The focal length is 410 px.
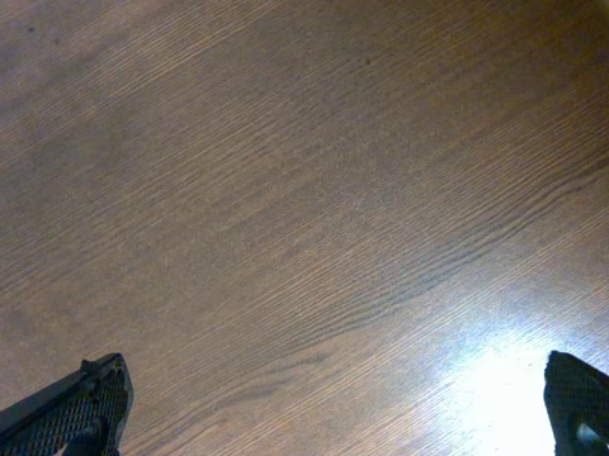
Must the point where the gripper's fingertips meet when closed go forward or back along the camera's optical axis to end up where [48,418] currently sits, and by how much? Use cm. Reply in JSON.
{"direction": "back", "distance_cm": 2.2}

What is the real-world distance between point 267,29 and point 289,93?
59mm

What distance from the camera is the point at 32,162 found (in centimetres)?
35.1

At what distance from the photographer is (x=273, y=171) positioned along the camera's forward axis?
348mm

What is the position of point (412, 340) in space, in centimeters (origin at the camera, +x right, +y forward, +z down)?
(9.0, 33.8, 9.3)

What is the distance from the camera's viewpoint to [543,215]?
34.1 cm

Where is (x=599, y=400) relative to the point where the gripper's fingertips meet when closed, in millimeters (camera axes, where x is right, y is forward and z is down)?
(46, -26, -4)

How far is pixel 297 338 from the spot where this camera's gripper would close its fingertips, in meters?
0.252

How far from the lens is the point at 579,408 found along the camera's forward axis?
7.5 centimetres

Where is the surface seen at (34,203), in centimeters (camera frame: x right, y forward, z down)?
(-22.1, 35.0, -2.0)

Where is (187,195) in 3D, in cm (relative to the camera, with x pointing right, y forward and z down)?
(-9.7, 34.8, -2.7)

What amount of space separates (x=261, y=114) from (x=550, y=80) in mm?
255

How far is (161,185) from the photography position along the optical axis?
1.144 ft

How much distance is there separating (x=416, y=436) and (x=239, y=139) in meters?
0.287

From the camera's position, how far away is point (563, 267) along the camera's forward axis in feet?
1.110

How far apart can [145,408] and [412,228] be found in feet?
0.865

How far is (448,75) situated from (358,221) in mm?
150

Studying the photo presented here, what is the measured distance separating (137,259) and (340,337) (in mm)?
179

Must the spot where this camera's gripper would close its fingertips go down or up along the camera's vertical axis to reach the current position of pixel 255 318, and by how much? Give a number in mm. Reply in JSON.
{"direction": "down", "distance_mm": 40}

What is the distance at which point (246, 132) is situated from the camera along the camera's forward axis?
350mm

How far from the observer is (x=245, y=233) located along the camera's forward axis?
1.134 feet

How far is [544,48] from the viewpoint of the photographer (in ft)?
1.148
